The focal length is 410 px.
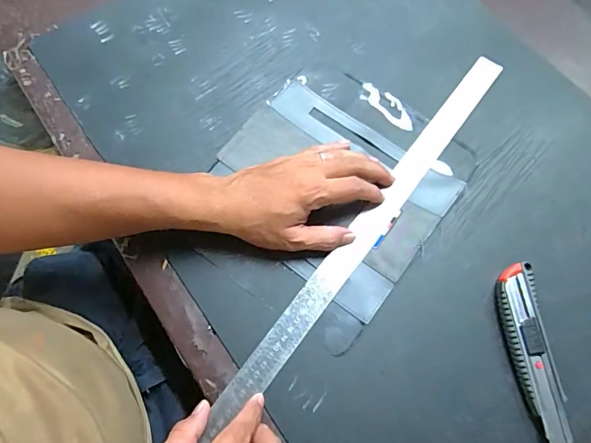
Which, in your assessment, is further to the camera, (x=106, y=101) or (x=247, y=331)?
(x=106, y=101)

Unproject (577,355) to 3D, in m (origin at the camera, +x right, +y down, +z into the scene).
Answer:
(0.251, 0.120, 0.368)

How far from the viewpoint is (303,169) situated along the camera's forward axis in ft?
1.198

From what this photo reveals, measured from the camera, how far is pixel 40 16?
1.645ft

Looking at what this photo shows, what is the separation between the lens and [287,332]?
367 millimetres

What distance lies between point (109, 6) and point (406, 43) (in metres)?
0.361

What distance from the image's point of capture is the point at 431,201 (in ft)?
1.348

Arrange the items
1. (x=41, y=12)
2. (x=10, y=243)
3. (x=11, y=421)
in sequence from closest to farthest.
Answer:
(x=11, y=421) < (x=10, y=243) < (x=41, y=12)

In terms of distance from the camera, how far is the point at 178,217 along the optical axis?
35.1 centimetres

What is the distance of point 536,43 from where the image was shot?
498mm

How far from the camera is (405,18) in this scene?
0.498 meters

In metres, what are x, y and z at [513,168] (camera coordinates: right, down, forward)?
(0.228, -0.055, 0.437)

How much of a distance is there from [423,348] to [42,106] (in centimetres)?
47.9

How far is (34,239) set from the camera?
0.336 meters

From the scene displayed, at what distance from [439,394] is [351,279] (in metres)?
0.124

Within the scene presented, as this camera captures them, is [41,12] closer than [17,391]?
No

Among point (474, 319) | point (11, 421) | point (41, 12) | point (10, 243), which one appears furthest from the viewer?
point (41, 12)

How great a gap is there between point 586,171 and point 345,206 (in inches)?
10.38

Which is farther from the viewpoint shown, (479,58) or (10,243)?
(479,58)

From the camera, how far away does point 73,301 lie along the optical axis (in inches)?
17.05

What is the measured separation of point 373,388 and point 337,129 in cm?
26.4

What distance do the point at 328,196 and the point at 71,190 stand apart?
0.216 meters

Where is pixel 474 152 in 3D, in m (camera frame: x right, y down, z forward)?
(0.190, -0.073, 0.441)
